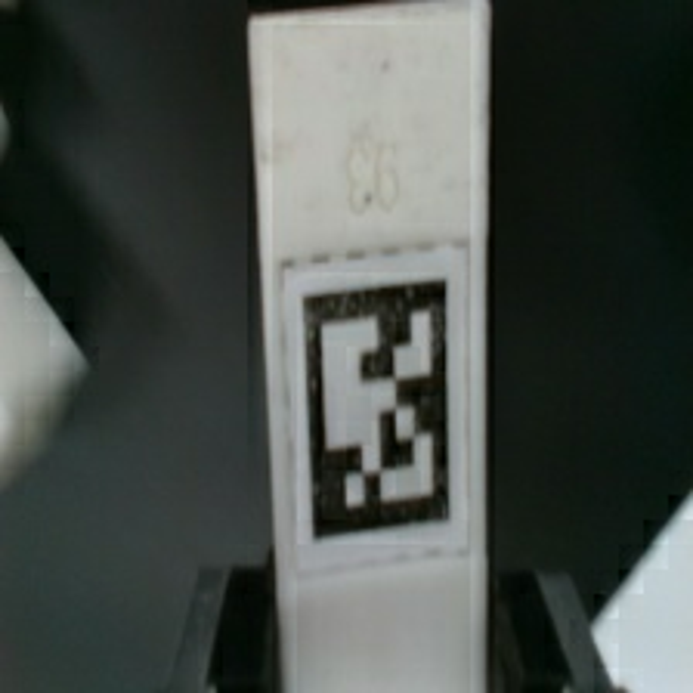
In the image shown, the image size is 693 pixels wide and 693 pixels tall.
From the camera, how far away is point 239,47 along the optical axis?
12.6 cm

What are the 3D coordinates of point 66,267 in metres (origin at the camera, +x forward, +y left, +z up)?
(0.134, 0.078, 0.011)

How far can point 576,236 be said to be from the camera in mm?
130

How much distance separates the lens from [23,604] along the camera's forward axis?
0.486 feet

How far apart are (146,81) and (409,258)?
76 mm

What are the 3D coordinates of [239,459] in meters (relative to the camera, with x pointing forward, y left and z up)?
(0.140, 0.032, -0.019)

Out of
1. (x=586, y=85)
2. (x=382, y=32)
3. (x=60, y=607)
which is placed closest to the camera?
(x=382, y=32)

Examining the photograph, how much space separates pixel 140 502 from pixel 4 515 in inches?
1.63

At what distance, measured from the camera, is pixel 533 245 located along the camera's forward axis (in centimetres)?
13.0

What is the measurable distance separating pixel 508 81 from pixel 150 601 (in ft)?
0.429

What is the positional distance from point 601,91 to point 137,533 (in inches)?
5.69

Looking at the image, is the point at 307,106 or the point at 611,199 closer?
the point at 307,106

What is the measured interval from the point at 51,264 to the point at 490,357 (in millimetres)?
121

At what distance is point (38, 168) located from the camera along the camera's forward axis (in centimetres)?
13.1

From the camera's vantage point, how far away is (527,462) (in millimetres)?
138

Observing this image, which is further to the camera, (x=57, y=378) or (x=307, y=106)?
(x=57, y=378)

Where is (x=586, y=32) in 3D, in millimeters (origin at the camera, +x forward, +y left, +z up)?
(123, -59, 44)

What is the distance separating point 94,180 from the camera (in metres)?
0.131

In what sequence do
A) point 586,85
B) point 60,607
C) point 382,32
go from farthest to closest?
1. point 60,607
2. point 586,85
3. point 382,32

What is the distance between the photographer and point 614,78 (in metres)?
0.125

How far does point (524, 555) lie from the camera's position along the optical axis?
0.464 feet

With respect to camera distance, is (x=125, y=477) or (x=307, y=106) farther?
(x=125, y=477)
